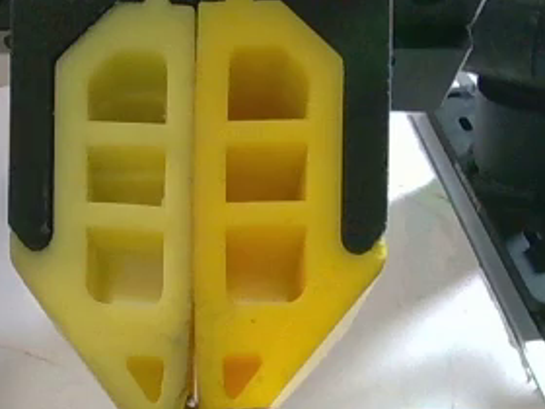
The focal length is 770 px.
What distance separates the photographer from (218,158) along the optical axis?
9.8 centimetres

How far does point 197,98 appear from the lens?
9.8 cm

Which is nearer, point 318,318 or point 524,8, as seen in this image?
point 318,318

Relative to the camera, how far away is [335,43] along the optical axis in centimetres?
10.2

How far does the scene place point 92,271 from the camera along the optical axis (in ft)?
0.33

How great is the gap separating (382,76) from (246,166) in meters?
0.02

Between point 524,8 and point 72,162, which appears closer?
point 72,162

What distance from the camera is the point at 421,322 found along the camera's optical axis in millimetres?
382

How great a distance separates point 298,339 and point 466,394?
266 millimetres

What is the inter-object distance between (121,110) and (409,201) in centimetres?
36.2

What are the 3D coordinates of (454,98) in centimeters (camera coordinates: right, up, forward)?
(11.7, 7.0, 52.3)

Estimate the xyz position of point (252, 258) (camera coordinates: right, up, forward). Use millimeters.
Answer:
(-3, -7, 102)

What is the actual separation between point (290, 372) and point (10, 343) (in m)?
0.33

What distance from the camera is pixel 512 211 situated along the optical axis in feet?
1.40

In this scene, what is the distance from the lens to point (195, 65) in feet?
0.33

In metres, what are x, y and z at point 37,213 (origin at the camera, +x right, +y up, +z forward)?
(-0.031, -0.001, 0.097)

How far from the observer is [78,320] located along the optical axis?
9.8 cm

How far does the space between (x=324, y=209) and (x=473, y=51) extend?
0.974ft

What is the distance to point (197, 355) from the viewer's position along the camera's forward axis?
99 mm

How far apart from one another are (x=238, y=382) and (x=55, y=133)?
0.04 m
